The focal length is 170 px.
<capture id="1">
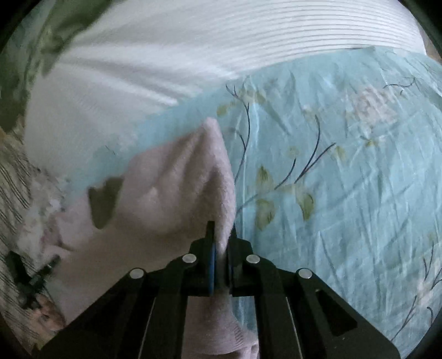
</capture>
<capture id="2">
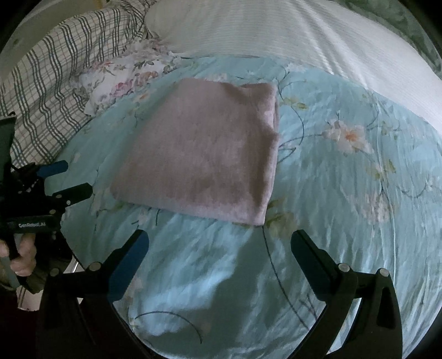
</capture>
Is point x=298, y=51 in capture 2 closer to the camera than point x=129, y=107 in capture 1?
no
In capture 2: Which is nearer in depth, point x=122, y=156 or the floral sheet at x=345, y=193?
floral sheet at x=345, y=193
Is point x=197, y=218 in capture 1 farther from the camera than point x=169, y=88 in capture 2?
no
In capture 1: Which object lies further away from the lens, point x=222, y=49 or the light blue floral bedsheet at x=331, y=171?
point x=222, y=49
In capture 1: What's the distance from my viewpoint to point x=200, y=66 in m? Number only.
0.257
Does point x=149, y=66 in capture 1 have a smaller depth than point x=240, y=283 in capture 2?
no
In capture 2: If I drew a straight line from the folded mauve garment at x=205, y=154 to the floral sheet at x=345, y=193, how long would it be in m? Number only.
0.194
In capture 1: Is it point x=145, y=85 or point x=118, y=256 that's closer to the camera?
point x=118, y=256
